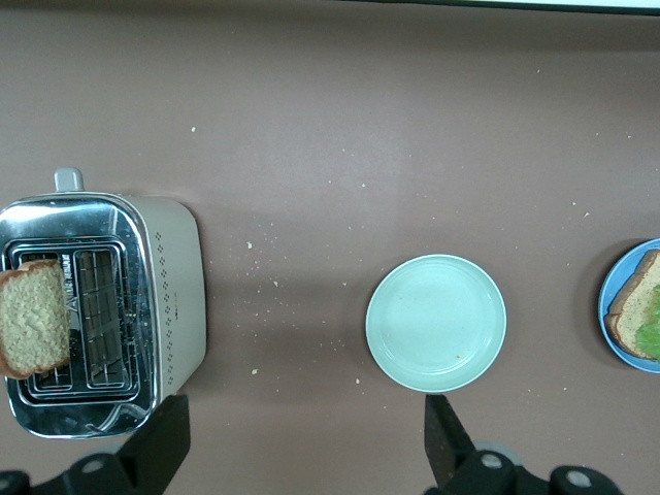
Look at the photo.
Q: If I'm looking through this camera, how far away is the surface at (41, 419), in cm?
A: 39.6 centimetres
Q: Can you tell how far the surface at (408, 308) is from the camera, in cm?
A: 57.3 centimetres
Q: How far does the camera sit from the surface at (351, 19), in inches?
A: 21.2 inches
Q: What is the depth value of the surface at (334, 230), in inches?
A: 22.3 inches
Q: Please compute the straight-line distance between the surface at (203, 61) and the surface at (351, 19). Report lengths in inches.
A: 8.2 inches
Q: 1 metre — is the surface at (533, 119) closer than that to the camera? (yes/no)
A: yes
